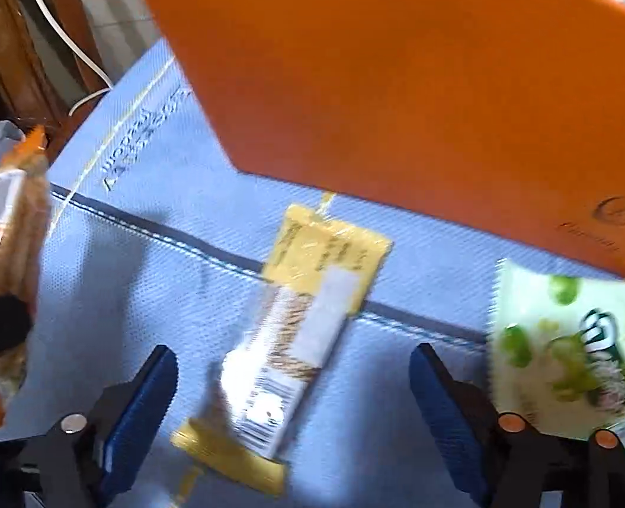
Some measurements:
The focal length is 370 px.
Q1. Which object has the greater depth, pixel (103, 214) or pixel (27, 245)?
[a] pixel (103, 214)
[b] pixel (27, 245)
A1. a

Q2. Which object has the greater depth, pixel (455, 172) or pixel (266, 232)?
[a] pixel (266, 232)
[b] pixel (455, 172)
A2. a

Q3. Which object has the greater depth, pixel (507, 112) or pixel (377, 376)?
[a] pixel (377, 376)
[b] pixel (507, 112)
A3. a

Q4. distance from pixel (455, 172) to pixel (507, 112)?
[a] 6 centimetres
[b] 3 centimetres
[c] 12 centimetres
[d] 21 centimetres
A4. b

Q5. How far off is pixel (504, 352) from whoever took this picture?
[a] 12 centimetres
[b] 8 centimetres
A5. a

